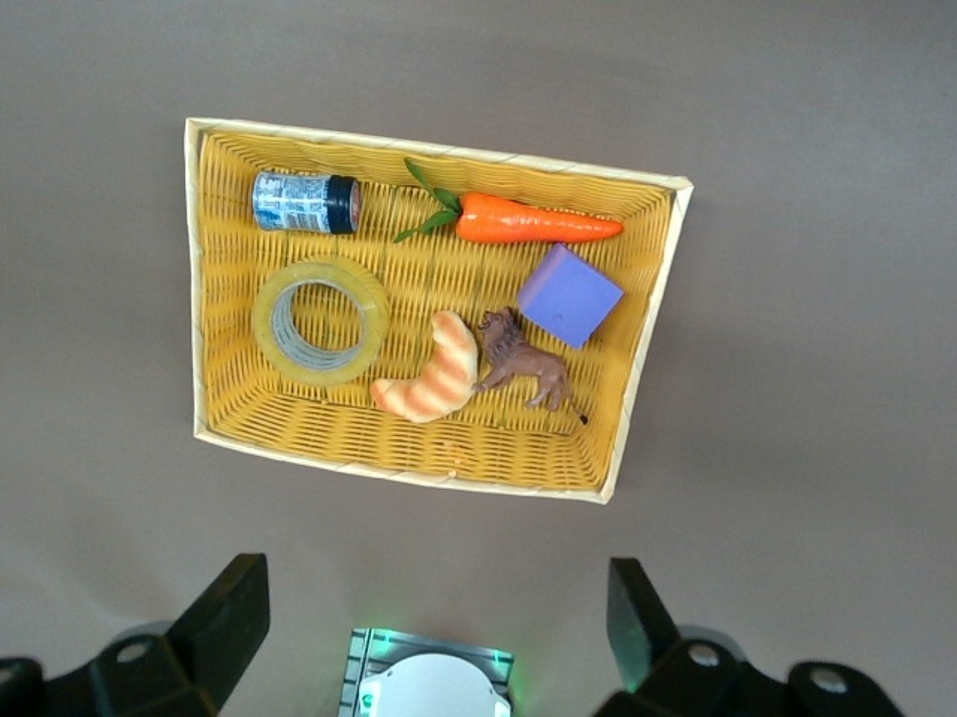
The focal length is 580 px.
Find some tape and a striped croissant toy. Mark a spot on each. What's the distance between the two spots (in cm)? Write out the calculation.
Tape: at (310, 365), depth ~ 51.5 cm
Striped croissant toy: at (440, 392), depth ~ 53.0 cm
Offset in the image plane ~ 11.7 cm
Depth offset = 53.0 - 51.5 = 1.5 cm
Distance = sqrt(offset in the image plane**2 + depth offset**2) = sqrt(11.7**2 + 1.5**2) = 11.8 cm
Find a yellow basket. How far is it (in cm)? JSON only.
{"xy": [500, 447], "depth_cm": 56.1}
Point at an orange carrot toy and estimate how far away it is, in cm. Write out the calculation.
Pixel: (486, 220)
Opposite edges: (445, 207), (621, 230)
Span in pixels = sqrt((621 - 445)**2 + (230 - 207)**2) = 177 px
True span ~ 15.3 cm
Distance from the camera = focal length * true span / span in pixels = 580 * 15.3 / 177 = 50.1 cm
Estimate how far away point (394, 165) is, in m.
0.461
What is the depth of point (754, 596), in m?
0.640
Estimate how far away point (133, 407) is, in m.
0.585
